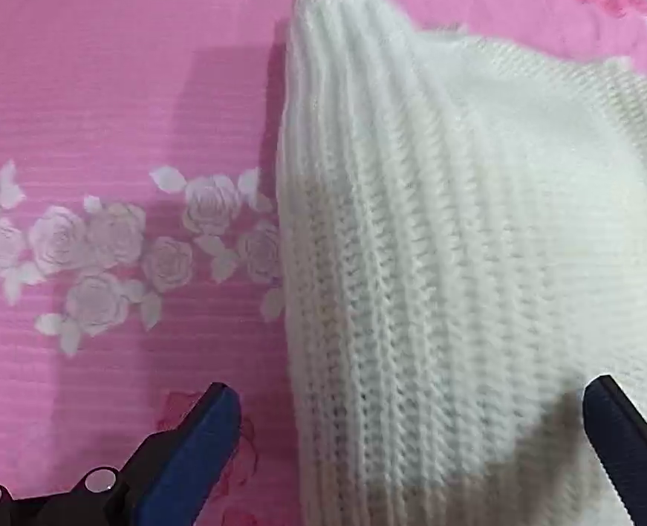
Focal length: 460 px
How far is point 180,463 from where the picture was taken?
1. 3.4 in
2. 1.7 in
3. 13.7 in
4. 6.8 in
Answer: 1
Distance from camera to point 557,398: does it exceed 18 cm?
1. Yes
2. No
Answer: 2
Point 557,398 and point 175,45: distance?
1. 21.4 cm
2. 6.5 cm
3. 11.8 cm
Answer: 1
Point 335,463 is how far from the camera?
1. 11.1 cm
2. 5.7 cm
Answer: 1
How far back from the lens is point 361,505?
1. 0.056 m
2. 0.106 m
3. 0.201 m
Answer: 2
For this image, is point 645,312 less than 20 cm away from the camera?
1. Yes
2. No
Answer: 1
